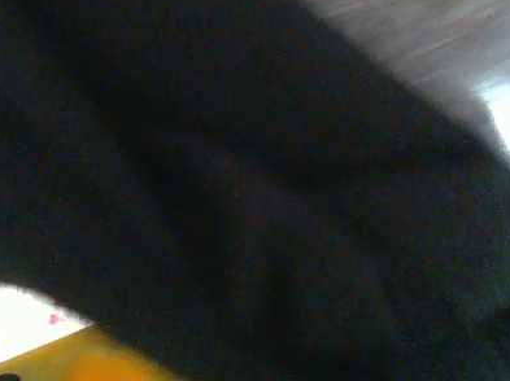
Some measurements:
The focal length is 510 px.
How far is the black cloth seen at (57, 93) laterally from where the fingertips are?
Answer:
left: 2.0 centimetres
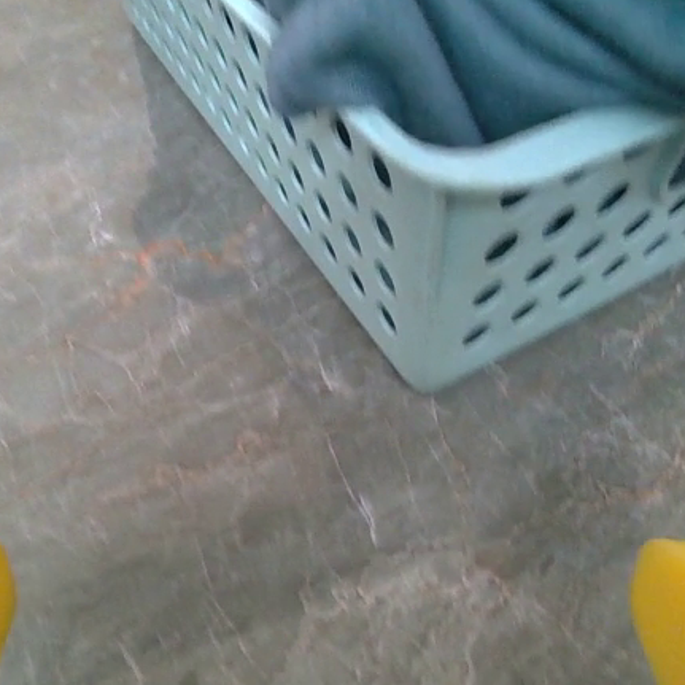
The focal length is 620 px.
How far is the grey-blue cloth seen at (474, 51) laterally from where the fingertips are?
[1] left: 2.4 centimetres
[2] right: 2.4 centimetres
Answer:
2
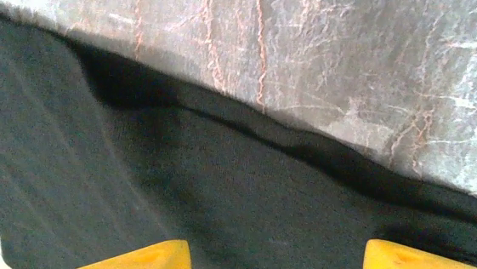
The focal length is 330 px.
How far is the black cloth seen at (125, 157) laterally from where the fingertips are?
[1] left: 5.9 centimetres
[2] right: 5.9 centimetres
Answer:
1
